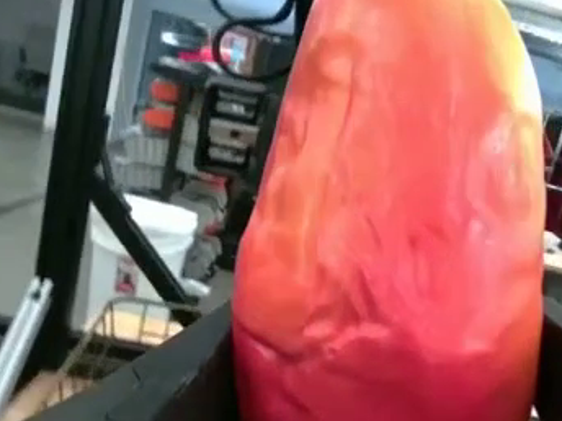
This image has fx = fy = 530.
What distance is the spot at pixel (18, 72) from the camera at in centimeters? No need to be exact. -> It's 499 cm away.
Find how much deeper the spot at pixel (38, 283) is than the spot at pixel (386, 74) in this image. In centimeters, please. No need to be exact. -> 49 cm more distance.
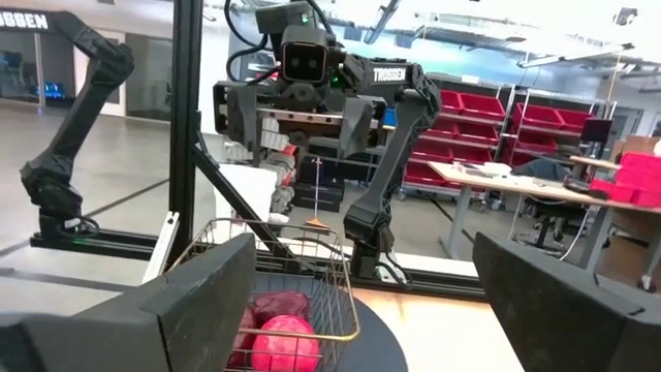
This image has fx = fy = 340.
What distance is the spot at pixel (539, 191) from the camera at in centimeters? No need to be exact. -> It's 230 cm away.
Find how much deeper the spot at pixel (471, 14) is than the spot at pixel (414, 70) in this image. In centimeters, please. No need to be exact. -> 355 cm more distance.
